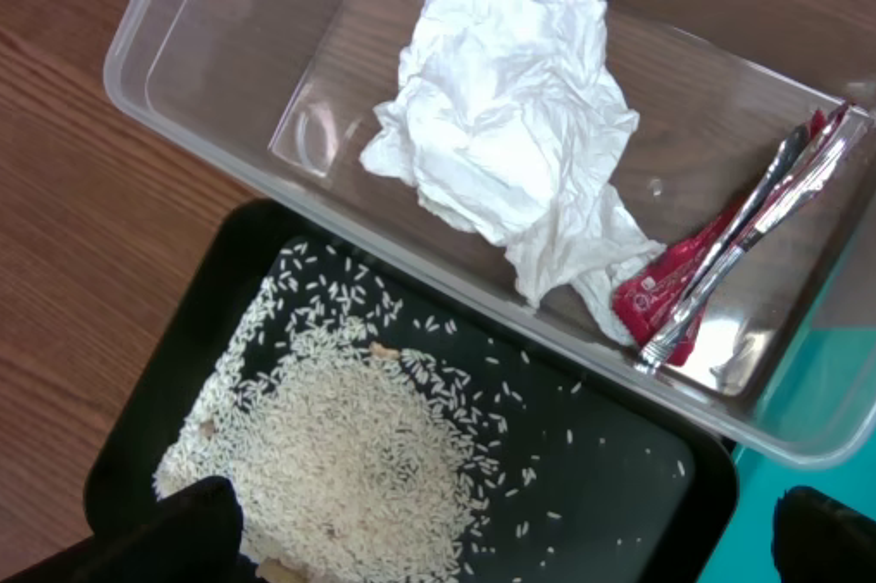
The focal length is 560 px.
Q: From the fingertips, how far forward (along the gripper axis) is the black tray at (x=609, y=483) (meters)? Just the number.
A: 0.143
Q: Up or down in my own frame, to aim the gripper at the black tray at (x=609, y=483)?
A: down
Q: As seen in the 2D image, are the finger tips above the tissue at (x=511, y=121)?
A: no
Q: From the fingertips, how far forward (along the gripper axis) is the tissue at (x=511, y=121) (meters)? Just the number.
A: 0.210
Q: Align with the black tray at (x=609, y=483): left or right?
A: right
